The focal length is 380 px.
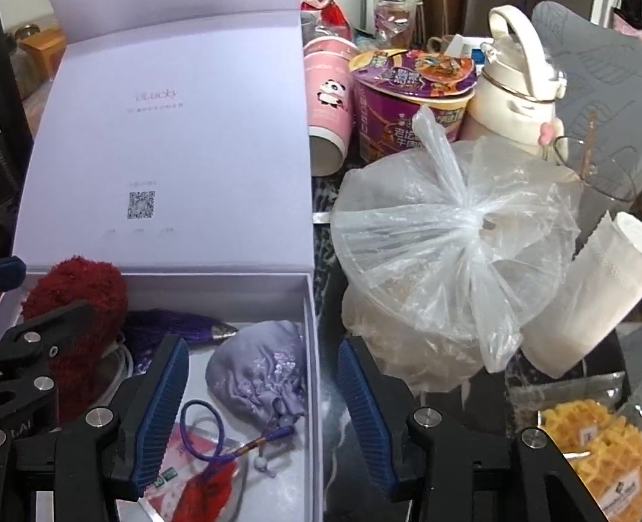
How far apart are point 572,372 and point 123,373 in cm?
33.3

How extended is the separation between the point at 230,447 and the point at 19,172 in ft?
0.931

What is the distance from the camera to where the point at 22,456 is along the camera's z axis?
5.5 centimetres

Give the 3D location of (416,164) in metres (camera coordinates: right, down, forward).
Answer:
(0.061, -0.059, 0.225)

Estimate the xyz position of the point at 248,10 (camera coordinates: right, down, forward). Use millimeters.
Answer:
(-54, -213, 264)

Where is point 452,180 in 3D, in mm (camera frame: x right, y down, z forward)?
(80, -47, 211)

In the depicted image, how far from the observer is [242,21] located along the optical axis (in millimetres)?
262

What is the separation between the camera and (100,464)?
2.33 inches

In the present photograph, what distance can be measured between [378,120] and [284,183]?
154mm

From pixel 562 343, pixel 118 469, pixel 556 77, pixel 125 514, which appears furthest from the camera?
pixel 556 77

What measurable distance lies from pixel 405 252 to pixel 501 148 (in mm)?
107

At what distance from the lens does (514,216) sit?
0.630ft

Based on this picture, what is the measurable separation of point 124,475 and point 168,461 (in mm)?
150

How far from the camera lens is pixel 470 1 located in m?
2.686

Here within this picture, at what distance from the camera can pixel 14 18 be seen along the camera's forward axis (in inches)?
11.30

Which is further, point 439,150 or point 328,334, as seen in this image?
point 328,334

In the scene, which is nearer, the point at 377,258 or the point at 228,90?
the point at 377,258

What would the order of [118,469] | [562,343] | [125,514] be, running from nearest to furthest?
[118,469], [125,514], [562,343]

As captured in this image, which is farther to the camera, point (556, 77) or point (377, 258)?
point (556, 77)

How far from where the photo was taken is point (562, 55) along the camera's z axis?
503 mm

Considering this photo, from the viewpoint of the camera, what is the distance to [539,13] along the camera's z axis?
524mm

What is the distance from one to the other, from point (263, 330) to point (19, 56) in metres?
0.442

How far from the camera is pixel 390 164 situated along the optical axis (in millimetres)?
226
